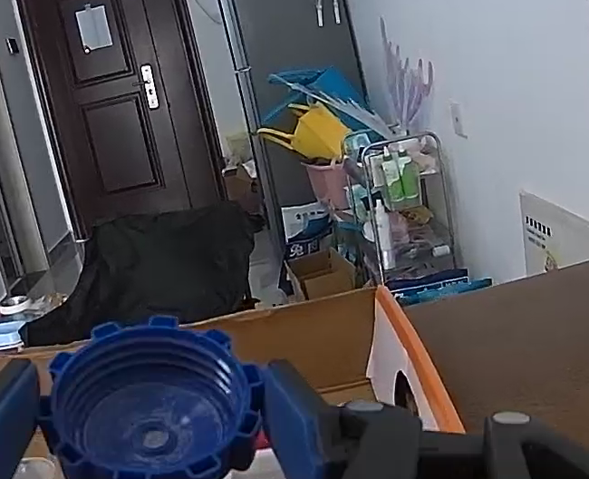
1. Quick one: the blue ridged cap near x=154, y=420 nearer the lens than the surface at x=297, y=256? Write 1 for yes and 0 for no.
1
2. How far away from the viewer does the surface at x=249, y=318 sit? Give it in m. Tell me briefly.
It's 0.45 meters away.
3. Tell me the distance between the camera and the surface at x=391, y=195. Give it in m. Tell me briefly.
Somewhere near 1.90 meters.
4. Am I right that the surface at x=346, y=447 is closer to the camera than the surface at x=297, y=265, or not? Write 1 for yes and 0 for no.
1
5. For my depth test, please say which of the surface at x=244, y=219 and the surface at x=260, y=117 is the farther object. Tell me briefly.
Probably the surface at x=260, y=117.
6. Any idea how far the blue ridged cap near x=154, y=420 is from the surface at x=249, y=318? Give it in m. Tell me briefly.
My estimate is 0.31 meters.
